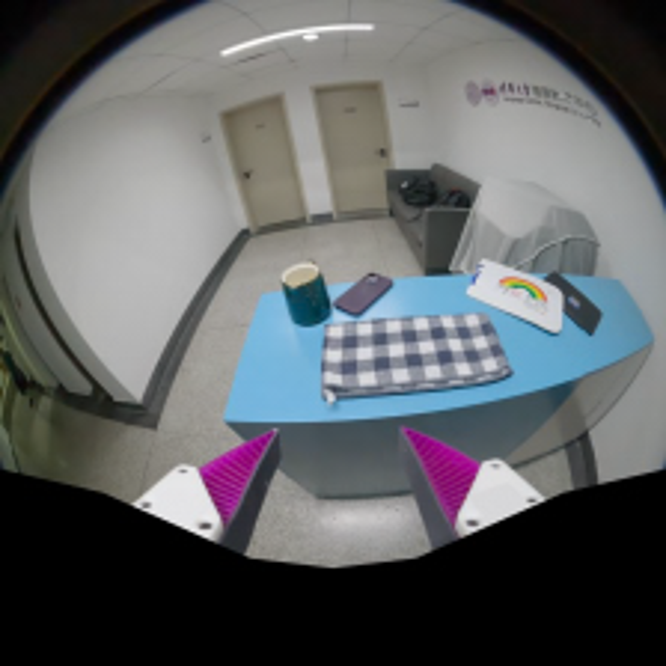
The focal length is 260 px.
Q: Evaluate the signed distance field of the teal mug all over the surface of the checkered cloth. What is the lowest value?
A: 37 mm
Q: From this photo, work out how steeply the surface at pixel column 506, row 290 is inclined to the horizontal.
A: 4°
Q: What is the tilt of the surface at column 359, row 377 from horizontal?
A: 3°
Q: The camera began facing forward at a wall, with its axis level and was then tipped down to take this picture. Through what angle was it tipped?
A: 45°
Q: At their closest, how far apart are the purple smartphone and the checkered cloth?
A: 45 mm
